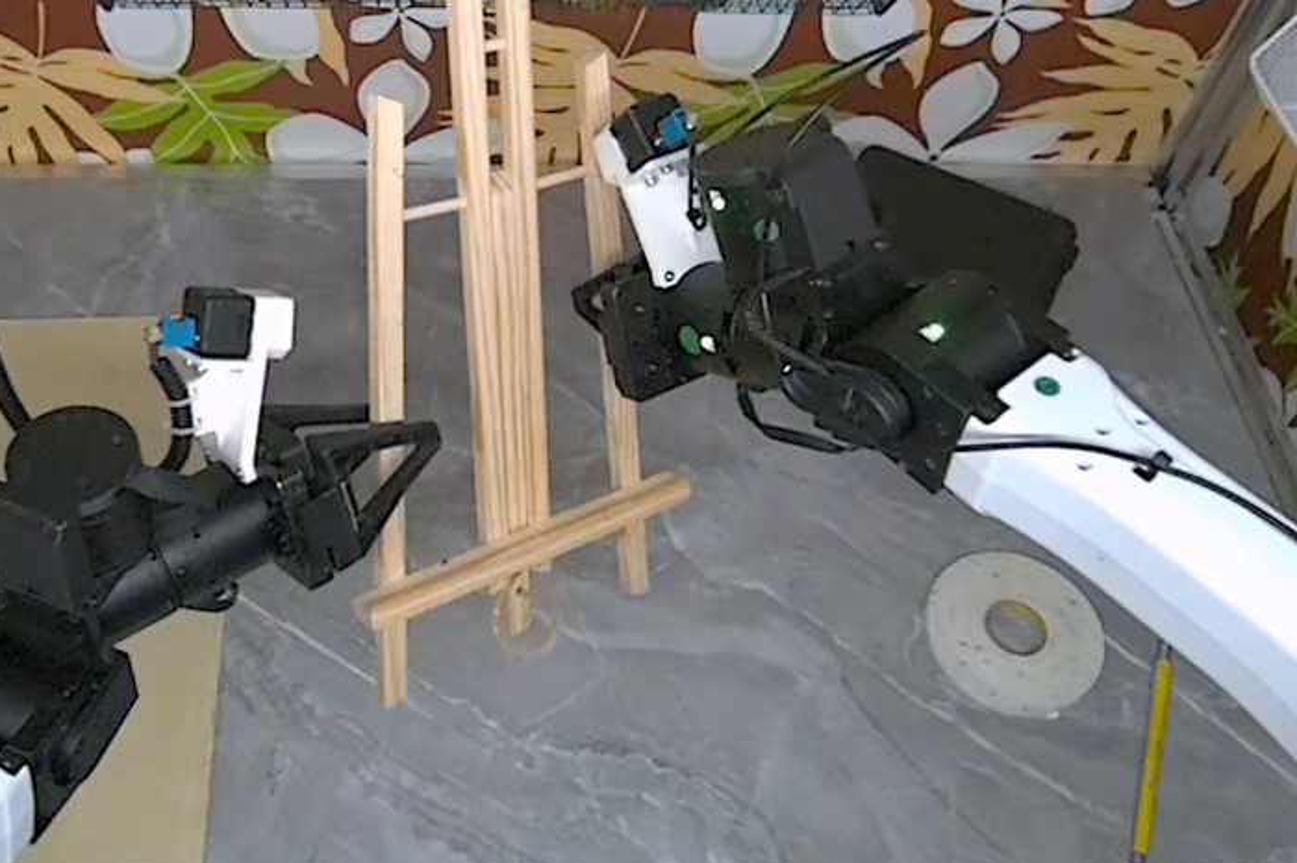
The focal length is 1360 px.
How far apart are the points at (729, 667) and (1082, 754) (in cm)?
23.5
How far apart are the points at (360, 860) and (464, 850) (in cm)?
6.6
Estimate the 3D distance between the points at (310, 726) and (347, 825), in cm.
7.0
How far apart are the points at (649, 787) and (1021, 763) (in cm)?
24.8
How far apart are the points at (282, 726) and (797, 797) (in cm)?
34.2
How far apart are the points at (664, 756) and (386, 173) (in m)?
0.462
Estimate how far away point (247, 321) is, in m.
0.651
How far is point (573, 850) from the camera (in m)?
0.858
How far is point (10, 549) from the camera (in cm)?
55.8
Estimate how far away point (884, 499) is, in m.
1.021
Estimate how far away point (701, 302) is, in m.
0.670
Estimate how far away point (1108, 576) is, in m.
0.515
